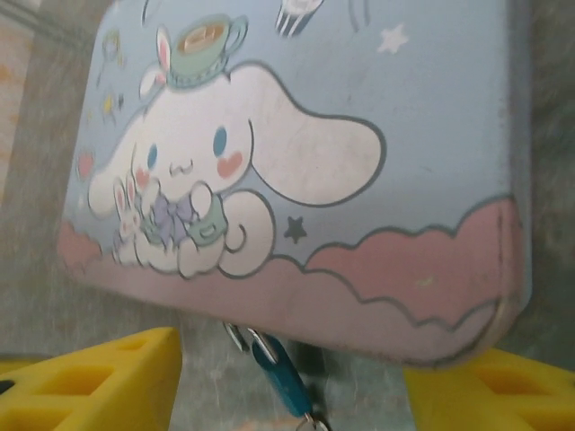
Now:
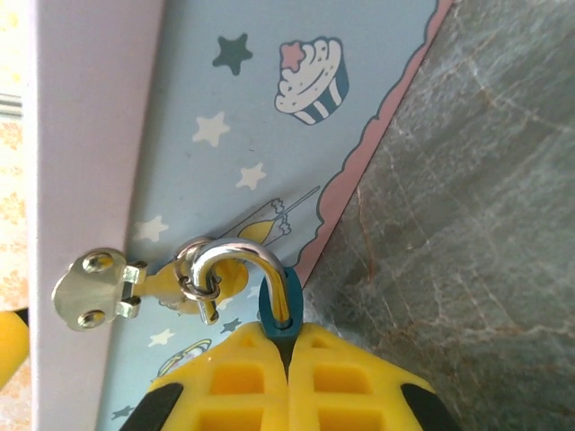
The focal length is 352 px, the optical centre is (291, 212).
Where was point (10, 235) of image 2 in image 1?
out of view
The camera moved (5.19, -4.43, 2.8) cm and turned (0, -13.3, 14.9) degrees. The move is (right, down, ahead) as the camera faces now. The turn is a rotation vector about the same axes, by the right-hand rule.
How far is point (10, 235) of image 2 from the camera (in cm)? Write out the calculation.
In image 1: out of view, so can't triangulate
Estimated depth: about 60.7 cm
